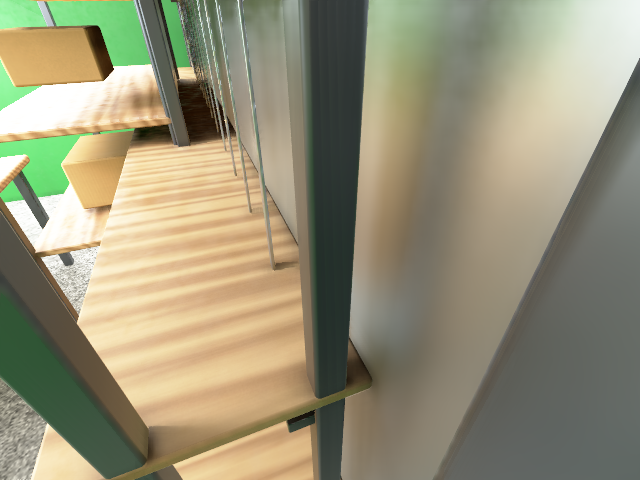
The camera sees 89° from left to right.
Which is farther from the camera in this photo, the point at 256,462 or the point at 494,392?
the point at 256,462

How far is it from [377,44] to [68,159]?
4.236ft

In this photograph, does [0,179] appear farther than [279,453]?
Yes

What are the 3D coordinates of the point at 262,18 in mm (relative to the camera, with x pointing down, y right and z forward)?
(-320, -83, 468)

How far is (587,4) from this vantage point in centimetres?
10.2

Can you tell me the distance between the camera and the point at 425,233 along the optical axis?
0.687ft

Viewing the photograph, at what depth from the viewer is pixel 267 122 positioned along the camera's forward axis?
59.2 centimetres

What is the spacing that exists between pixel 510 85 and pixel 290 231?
1.603 feet

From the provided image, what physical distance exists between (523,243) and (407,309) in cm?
12.5

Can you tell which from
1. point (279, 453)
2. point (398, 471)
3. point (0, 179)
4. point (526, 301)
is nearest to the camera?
point (526, 301)

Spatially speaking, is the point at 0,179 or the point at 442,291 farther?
the point at 0,179

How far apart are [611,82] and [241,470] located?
82.5cm

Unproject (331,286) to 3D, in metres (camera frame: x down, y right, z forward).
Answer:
(0.036, 0.009, 0.253)

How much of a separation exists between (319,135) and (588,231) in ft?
0.470

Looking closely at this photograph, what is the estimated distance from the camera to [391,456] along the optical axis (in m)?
0.361

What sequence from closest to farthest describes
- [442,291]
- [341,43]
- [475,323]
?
[341,43], [475,323], [442,291]

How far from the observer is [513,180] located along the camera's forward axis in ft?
0.461

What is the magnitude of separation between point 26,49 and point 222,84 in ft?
1.760

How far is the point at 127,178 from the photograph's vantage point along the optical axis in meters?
0.799

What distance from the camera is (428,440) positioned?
0.882 ft

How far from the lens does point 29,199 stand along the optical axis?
183.8cm

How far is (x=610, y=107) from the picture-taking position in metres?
0.102

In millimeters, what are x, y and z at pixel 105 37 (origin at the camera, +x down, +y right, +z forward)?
(-1563, -1655, 2498)
